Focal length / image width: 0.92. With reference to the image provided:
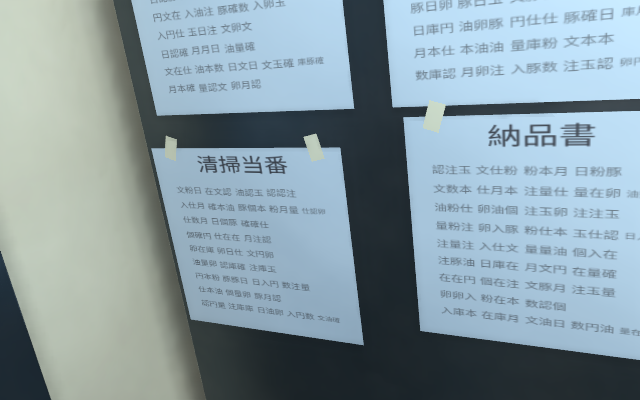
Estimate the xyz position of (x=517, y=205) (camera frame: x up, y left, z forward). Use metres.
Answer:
(-0.005, -0.185, 0.554)

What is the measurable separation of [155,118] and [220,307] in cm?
25.4

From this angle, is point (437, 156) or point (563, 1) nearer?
point (563, 1)

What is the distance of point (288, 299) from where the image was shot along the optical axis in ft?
2.34

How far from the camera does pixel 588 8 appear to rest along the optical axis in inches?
18.59

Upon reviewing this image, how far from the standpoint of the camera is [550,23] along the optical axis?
487mm

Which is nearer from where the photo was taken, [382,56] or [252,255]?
[382,56]

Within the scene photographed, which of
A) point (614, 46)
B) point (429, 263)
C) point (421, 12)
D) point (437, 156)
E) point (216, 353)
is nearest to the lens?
point (614, 46)

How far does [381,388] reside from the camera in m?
0.70

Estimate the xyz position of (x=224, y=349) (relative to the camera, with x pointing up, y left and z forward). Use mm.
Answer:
(-201, 128, 794)

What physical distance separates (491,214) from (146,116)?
0.41 m

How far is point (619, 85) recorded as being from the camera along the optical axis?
48.3 centimetres

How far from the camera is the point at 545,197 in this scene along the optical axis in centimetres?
54.1

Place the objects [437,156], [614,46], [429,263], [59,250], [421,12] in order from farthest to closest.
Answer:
1. [59,250]
2. [429,263]
3. [437,156]
4. [421,12]
5. [614,46]

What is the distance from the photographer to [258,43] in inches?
23.84

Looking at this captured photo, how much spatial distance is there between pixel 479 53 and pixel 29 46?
1.564ft

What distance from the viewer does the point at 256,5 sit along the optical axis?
59.1 cm

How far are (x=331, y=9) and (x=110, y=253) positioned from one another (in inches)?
16.84

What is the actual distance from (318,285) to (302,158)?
15.4 centimetres

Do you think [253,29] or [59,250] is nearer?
[253,29]

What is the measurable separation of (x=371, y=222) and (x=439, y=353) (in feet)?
0.55

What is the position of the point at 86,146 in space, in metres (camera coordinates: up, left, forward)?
(0.065, 0.285, 0.722)

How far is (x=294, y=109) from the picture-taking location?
61.6 centimetres
